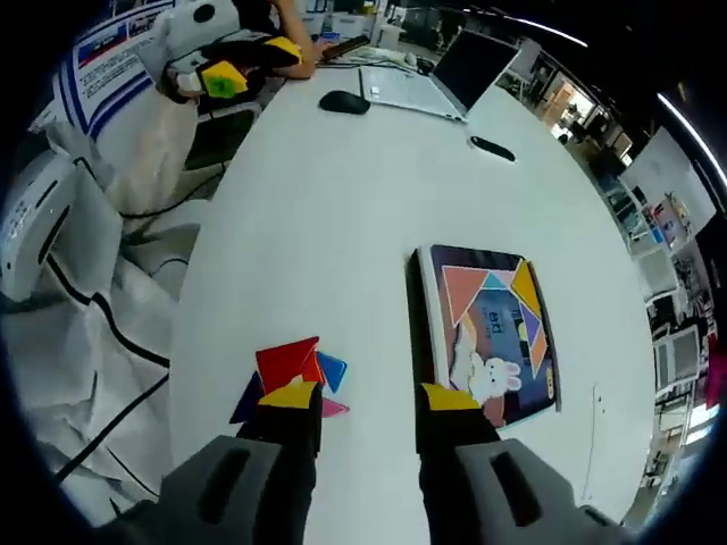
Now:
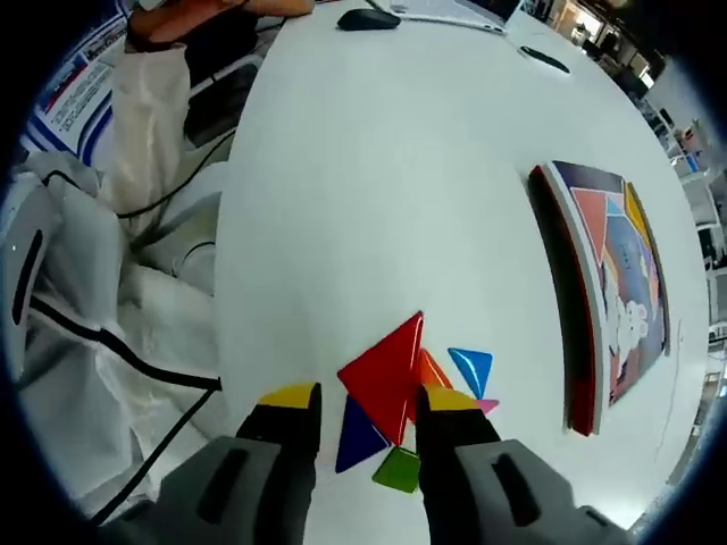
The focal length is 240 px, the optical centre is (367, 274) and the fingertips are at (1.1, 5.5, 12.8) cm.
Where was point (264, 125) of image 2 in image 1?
[242, 178]
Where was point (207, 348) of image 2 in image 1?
[164, 334]
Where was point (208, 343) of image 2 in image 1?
[166, 331]
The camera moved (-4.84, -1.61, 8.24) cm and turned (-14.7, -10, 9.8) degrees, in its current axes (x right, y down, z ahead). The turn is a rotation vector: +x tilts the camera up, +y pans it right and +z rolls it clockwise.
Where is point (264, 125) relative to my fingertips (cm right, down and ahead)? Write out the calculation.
Match in image 1: (242, 178)
Lens distortion: too large to triangulate
Depth by eye ≈ 17.2 cm
Right of the camera ≈ -9.4 cm
Down from the camera ≈ -13.5 cm
From the fingertips = (right, down, depth) - fingertips = (-9.4, -13.5, 17.2) - (1.1, 5.5, 12.8) = (-10.5, -19.0, 4.4) cm
Between the fingers? no
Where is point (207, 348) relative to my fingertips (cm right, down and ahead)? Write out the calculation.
Match in image 1: (164, 334)
Lens distortion: too large to triangulate
Depth by eye ≈ 14.4 cm
Right of the camera ≈ -12.0 cm
Down from the camera ≈ 5.5 cm
From the fingertips = (right, down, depth) - fingertips = (-12.0, 5.5, 14.4) - (1.1, 5.5, 12.8) = (-13.1, 0.0, 1.6) cm
Between the fingers? no
